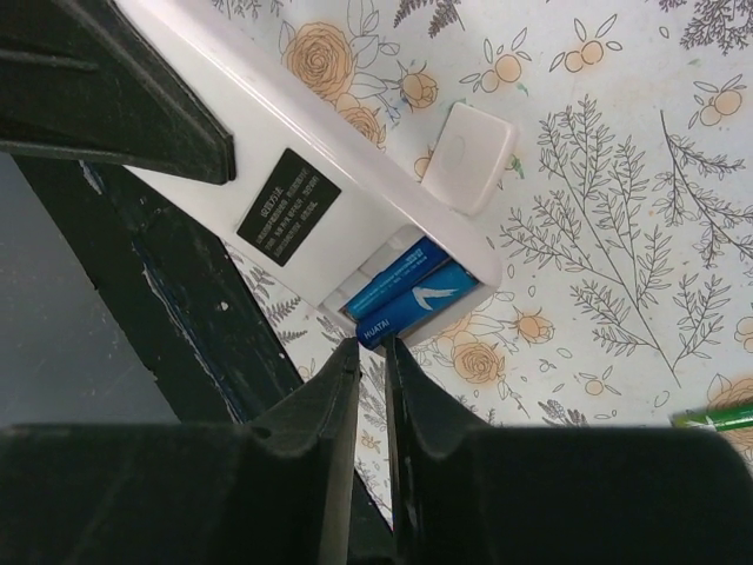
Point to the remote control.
(340, 152)

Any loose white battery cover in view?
yes

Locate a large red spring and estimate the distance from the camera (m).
I can't spot any large red spring.

